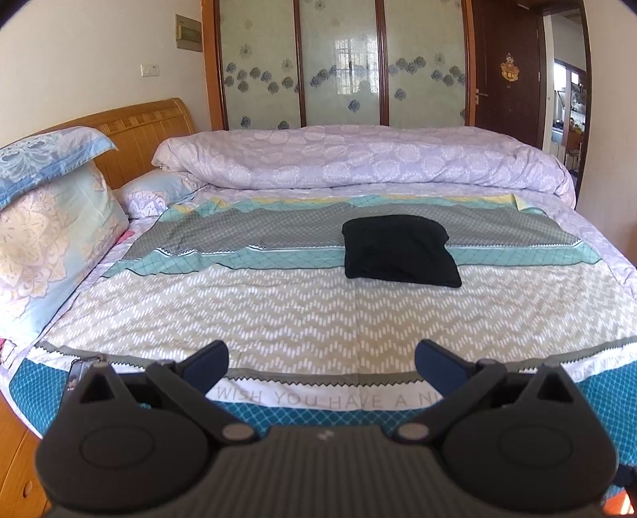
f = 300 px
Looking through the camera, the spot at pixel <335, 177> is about 41.2 inches away.
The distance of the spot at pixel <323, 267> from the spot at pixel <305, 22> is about 82.9 inches.
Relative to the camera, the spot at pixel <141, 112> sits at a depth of 46.2 inches.
